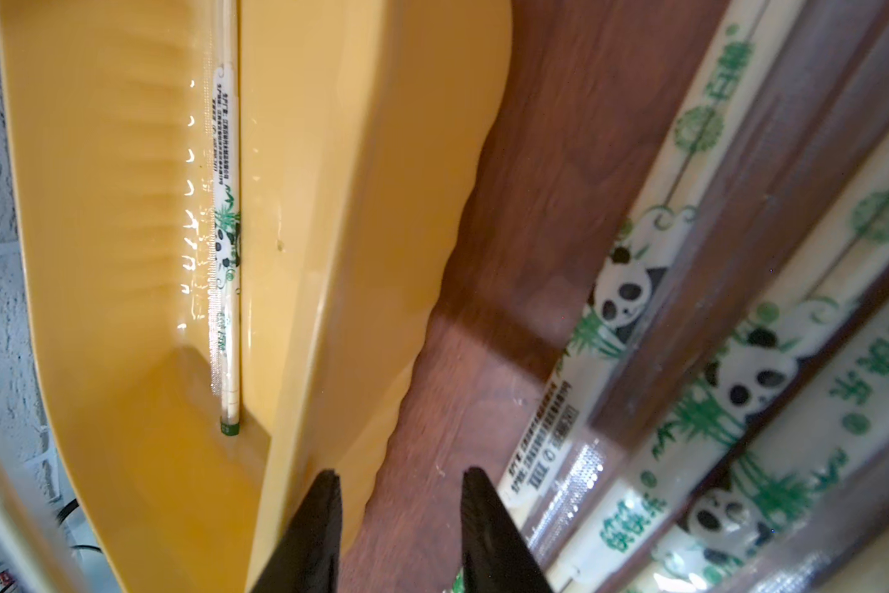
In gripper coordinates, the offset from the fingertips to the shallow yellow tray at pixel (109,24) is 12 cm to the left, 9 cm up and 12 cm forward.
